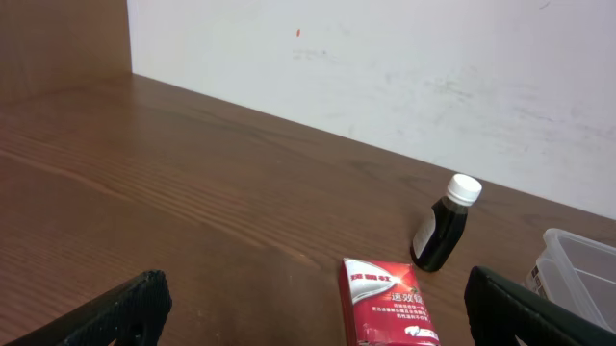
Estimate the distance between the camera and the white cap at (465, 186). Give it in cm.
30.9 centimeters

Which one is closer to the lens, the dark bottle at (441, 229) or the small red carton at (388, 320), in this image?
The small red carton

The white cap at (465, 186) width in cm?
3.0 centimeters

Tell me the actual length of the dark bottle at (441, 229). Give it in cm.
11.5 centimeters

